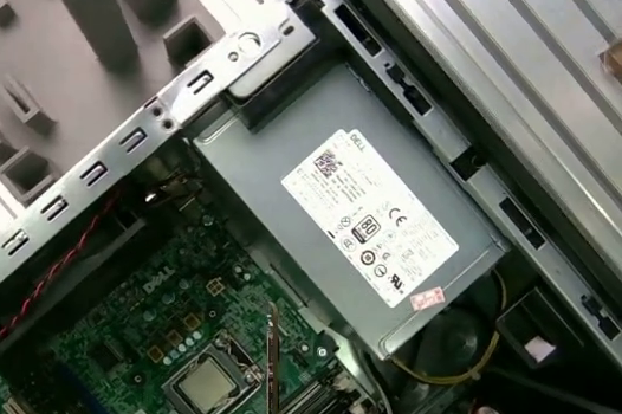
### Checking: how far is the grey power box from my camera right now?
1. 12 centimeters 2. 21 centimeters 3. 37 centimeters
2

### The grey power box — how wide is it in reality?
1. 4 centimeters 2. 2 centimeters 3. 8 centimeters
3

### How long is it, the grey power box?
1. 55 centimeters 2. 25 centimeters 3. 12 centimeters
3

